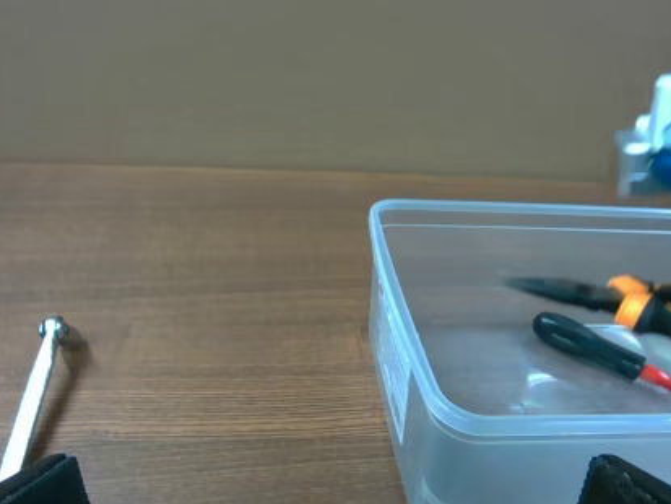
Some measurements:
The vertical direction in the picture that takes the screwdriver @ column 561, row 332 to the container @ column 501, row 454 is down.
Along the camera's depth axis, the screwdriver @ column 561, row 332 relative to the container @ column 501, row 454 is farther.
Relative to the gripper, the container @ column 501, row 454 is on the right.
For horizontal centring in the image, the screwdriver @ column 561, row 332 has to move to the left.
